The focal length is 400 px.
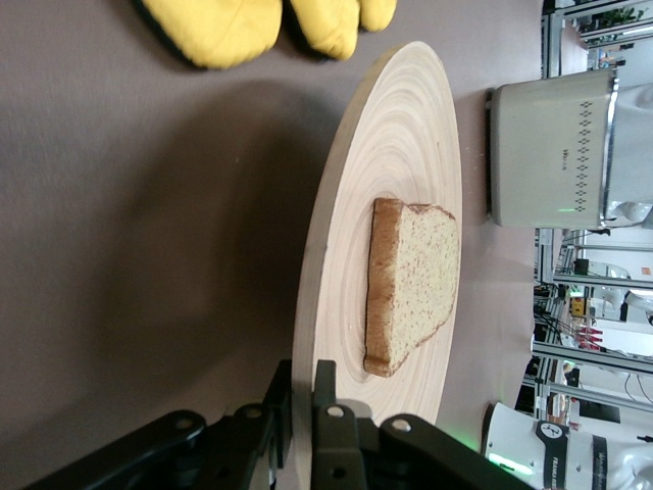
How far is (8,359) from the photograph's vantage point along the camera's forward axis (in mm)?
135

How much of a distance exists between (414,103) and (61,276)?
0.699ft

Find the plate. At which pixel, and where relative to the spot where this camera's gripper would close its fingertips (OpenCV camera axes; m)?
[408, 154], offset (0.064, -0.127, 0.106)

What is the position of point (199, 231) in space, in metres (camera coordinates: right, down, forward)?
(-0.065, -0.009, 0.198)

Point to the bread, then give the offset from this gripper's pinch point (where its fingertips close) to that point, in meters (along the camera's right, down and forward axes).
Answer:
(412, 281), offset (0.066, -0.041, 0.102)

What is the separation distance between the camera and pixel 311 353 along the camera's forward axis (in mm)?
138

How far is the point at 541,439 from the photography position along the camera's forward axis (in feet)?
2.45

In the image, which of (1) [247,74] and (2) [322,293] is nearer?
(2) [322,293]

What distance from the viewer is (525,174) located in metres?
0.64

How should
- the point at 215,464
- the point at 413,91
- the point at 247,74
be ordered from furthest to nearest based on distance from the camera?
the point at 413,91 > the point at 247,74 > the point at 215,464

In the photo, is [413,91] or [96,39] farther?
[413,91]

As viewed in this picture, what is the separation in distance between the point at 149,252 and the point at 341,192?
9.1 cm

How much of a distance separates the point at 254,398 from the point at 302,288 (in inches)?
4.95

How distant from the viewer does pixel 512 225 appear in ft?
2.27

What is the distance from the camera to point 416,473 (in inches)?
4.13

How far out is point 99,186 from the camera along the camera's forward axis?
0.512ft

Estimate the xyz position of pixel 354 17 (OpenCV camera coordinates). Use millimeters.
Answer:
(17, -155, 262)

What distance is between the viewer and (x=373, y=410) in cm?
25.7

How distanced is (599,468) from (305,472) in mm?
780
